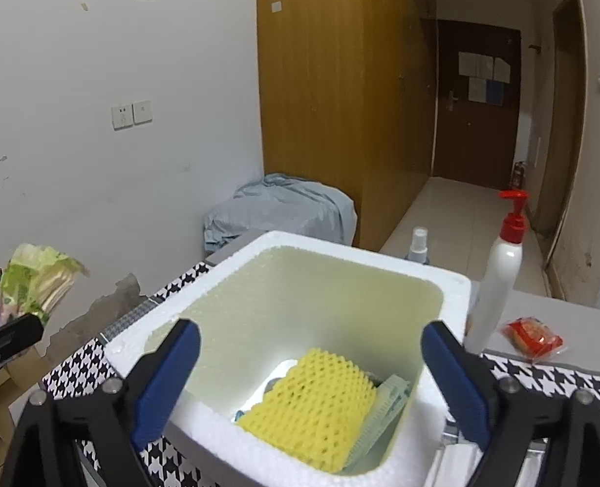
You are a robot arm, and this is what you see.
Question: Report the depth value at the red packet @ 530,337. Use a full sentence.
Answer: From the lens, the red packet @ 530,337 is about 0.284 m away.

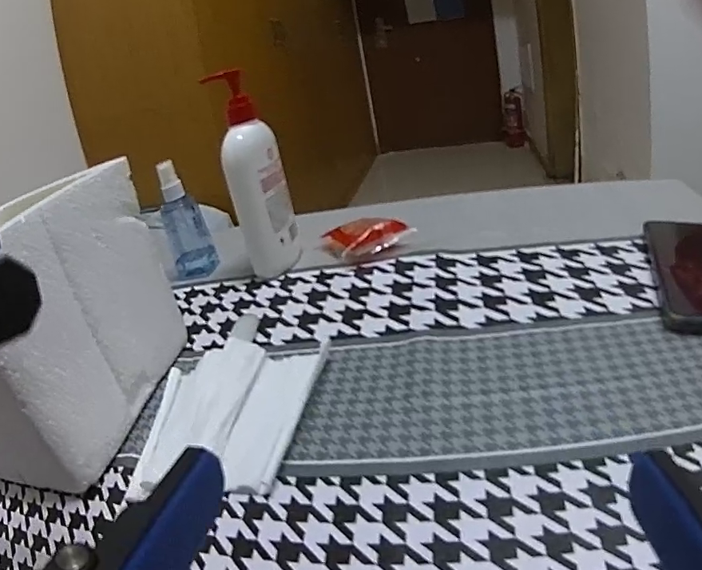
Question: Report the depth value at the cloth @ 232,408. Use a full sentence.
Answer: From the lens, the cloth @ 232,408 is about 0.289 m away.

